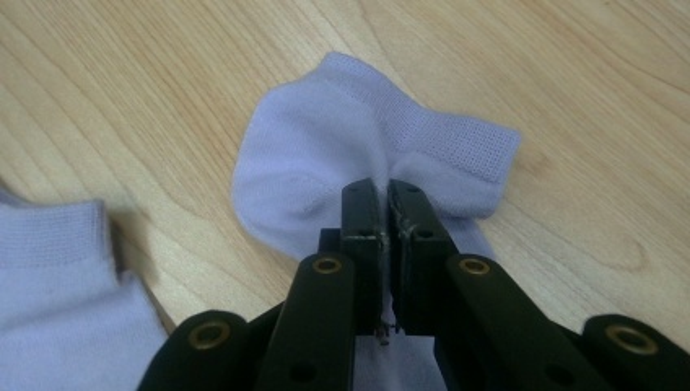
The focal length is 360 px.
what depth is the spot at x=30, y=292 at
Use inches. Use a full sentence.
The spot at x=30, y=292 has a depth from the camera of 4.2 inches.

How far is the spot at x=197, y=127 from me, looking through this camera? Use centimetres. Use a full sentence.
The spot at x=197, y=127 is at a depth of 12.1 centimetres.

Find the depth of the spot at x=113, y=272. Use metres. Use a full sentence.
The spot at x=113, y=272 appears at a camera distance of 0.108 metres.

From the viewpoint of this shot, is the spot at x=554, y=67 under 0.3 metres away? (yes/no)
Yes.

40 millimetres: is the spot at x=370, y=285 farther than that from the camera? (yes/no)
Yes.

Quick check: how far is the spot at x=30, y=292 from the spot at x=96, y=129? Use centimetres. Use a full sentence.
The vector from the spot at x=30, y=292 to the spot at x=96, y=129 has a length of 5.5 centimetres.

